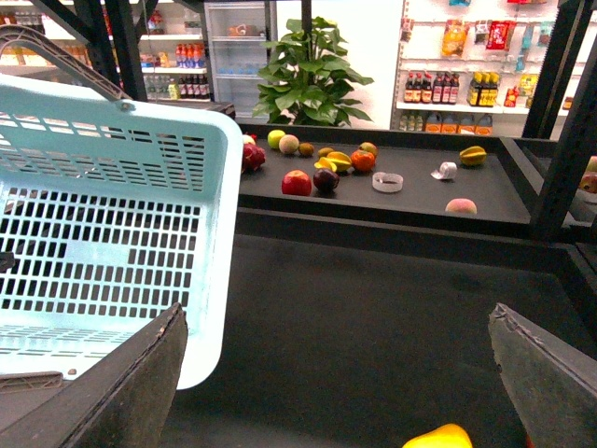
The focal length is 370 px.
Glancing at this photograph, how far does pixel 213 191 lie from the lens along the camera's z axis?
1.710 feet

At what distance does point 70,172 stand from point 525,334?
0.552 m

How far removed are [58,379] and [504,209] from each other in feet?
3.760

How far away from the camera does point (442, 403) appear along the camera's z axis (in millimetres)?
561

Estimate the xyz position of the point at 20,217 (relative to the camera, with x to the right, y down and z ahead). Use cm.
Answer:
(-37.2, -1.6, 48.9)

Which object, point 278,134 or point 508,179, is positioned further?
point 278,134

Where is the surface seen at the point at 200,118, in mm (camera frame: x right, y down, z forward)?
(-103, -115, 386)

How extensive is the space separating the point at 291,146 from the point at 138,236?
103.5 centimetres

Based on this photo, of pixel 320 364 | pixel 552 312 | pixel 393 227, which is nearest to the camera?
pixel 320 364

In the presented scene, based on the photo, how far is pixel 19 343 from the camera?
1.311 ft

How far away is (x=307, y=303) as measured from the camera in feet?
2.462

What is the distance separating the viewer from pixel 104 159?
45.8 cm

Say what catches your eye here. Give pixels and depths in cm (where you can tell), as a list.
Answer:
- back ledge [410,201]
- apple [296,183]: 115.4 cm
- starfruit [472,153]: 138.3 cm

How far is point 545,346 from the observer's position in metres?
0.080

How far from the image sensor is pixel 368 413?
54.8 cm

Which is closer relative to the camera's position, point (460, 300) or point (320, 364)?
point (320, 364)

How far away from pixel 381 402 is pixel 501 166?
115.0 cm

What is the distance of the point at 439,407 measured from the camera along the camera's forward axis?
0.556 m
